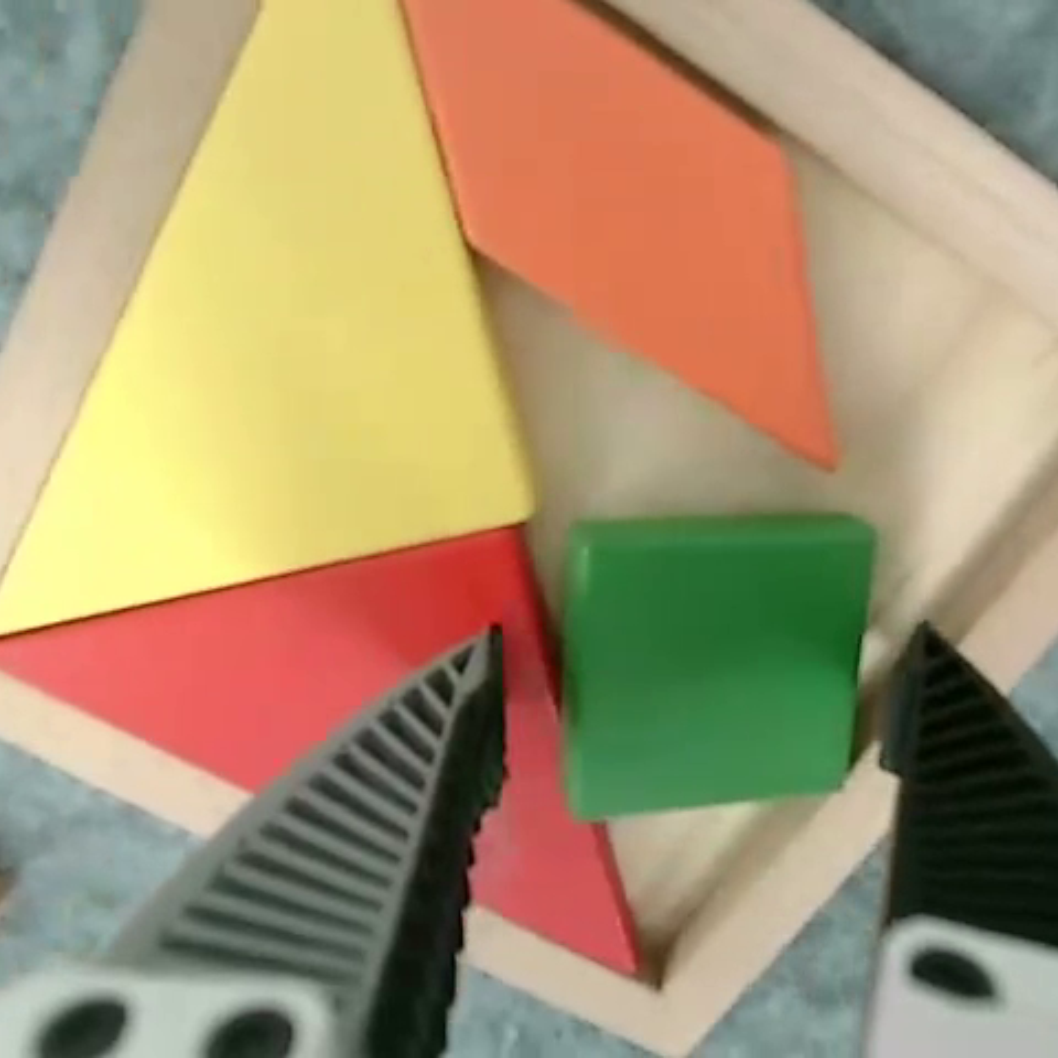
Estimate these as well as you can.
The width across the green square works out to 1.4 inches.
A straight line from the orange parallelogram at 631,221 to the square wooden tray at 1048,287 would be 1.8 inches long.
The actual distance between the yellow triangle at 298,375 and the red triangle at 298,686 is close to 1.5 inches.
